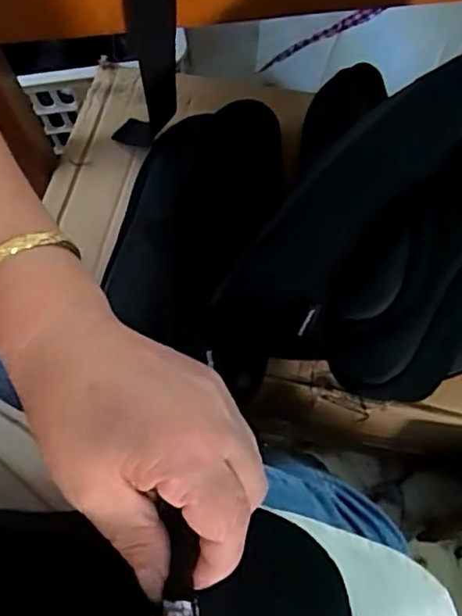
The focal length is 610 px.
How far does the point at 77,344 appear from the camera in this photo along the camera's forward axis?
26.5 cm

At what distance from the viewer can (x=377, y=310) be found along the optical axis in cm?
40.0

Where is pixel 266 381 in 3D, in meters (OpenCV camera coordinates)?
(0.031, 0.062, 0.554)

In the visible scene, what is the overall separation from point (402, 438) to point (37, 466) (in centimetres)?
39.8

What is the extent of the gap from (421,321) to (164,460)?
0.220 m

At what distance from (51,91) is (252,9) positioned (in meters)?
0.350

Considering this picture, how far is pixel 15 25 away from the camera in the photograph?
436 mm

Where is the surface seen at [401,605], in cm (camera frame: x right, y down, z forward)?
(8.4, 14.3, 31.8)

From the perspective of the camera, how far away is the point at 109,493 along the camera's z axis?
258 mm

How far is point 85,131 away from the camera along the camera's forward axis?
0.628 meters

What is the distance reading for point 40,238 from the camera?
0.285 metres

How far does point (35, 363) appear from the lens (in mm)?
260

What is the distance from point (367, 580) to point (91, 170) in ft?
1.475

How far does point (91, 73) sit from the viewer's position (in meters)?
0.672

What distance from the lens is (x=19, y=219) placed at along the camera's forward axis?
0.941 feet

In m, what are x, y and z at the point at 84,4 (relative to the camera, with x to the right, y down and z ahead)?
(-0.106, -0.219, 0.416)
